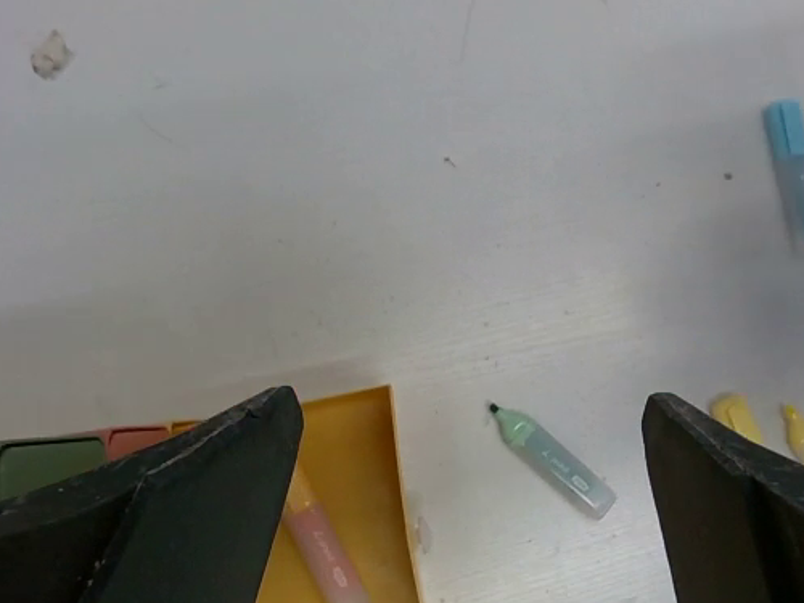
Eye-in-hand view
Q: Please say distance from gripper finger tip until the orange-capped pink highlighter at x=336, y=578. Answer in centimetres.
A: I'd put it at 28.3 cm.
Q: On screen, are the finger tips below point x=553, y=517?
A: No.
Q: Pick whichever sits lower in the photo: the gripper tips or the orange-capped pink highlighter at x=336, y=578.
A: In the photo, the orange-capped pink highlighter at x=336, y=578 appears lower than the gripper tips.
